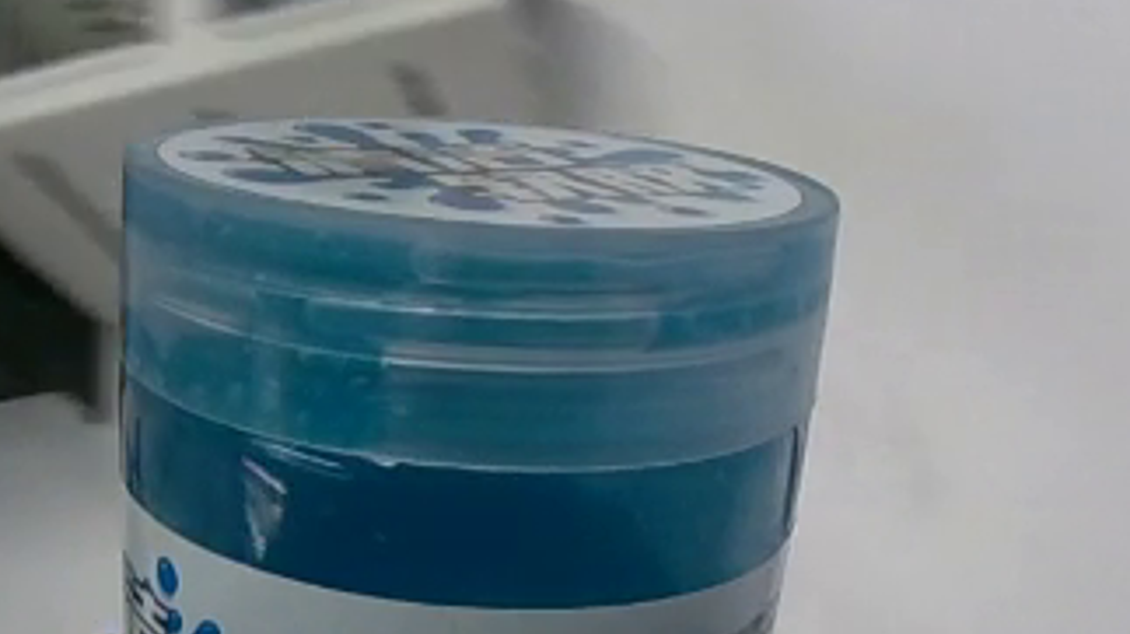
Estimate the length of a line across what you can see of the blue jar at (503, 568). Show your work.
True size ≈ 5.7 cm
Edges: (128, 563), (779, 572)
Size in pixels = √((779 − 128)² + (572 − 563)²) = 651 px
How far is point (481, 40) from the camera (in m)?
0.394
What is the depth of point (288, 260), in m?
0.100
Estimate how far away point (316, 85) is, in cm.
40.7
